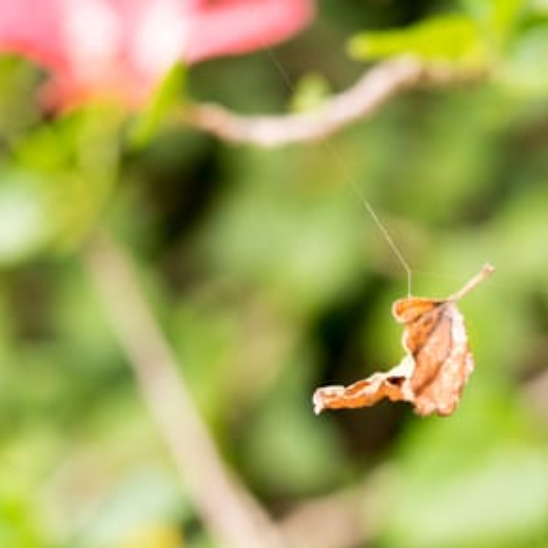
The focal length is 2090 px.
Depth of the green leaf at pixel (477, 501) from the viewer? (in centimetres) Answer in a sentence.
From the lens, the green leaf at pixel (477, 501) is about 54.6 centimeters away.
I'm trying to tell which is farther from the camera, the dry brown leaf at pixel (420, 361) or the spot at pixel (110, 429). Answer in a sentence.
Of the dry brown leaf at pixel (420, 361) and the spot at pixel (110, 429), the one farther from the camera is the spot at pixel (110, 429).
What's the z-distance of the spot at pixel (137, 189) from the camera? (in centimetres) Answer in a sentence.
The spot at pixel (137, 189) lies at roughly 68.8 centimeters from the camera.
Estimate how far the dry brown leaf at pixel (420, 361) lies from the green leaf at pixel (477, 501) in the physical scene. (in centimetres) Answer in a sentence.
The 3D distance between the green leaf at pixel (477, 501) and the dry brown leaf at pixel (420, 361) comes to 23.6 centimeters.
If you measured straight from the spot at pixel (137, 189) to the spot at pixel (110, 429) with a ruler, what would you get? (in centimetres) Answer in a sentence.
Between the spot at pixel (137, 189) and the spot at pixel (110, 429), the distance is 9.0 centimeters.
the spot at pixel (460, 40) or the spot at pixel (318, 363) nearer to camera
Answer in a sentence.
Of the spot at pixel (460, 40) and the spot at pixel (318, 363), nearest the camera position is the spot at pixel (460, 40).
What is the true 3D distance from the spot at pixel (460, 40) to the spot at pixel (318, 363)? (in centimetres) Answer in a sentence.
Between the spot at pixel (460, 40) and the spot at pixel (318, 363), the distance is 27.0 centimeters.
